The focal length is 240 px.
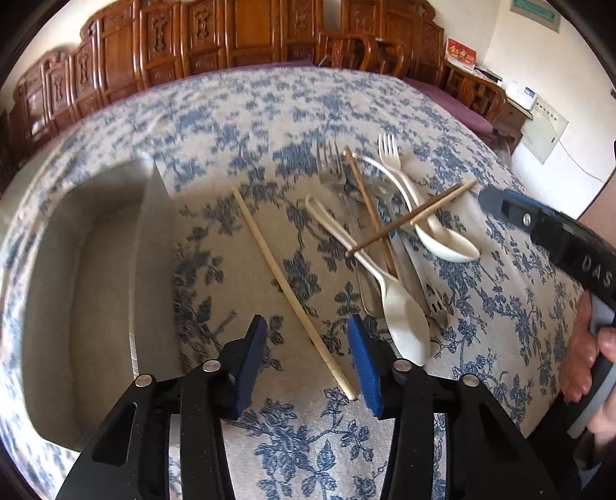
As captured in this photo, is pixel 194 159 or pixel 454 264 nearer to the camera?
pixel 454 264

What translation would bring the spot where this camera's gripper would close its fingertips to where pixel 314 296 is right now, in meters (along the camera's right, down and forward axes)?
(0.005, -0.012, 0.026)

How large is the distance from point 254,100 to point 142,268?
347 millimetres

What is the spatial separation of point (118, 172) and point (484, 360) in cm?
34.1

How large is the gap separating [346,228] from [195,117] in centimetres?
30.1

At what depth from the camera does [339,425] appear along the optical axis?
11.4cm

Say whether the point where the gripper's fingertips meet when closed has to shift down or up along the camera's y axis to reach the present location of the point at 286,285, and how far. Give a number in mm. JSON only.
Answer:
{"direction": "up", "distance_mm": 19}

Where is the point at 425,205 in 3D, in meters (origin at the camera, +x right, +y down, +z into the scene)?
(0.107, -0.051, 0.192)

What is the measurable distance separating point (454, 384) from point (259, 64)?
1.31 m

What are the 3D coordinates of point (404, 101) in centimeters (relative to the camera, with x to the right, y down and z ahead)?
(20.9, -34.9, 39.7)

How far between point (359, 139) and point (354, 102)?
0.15 meters

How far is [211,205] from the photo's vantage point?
0.627 ft

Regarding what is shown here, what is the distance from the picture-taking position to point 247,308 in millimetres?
148

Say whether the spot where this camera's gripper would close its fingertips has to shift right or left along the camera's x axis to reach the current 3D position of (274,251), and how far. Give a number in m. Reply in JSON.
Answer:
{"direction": "left", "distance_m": 0.024}

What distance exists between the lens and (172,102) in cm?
33.0

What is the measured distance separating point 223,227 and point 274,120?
0.635 ft

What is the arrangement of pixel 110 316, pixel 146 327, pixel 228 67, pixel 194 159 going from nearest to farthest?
pixel 146 327 → pixel 110 316 → pixel 194 159 → pixel 228 67

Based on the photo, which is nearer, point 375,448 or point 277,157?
point 375,448

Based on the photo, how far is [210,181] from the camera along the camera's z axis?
20.7cm

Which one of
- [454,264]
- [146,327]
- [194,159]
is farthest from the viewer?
[194,159]

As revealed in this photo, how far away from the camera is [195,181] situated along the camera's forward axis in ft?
0.68

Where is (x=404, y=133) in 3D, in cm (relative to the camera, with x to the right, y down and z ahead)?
(14.6, -19.4, 29.8)

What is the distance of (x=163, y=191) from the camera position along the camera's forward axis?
0.513 feet

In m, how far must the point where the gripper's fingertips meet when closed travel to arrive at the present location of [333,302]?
0.03

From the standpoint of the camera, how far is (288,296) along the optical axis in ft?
0.50

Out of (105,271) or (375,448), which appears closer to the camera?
(375,448)

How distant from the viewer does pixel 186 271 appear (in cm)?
15.7
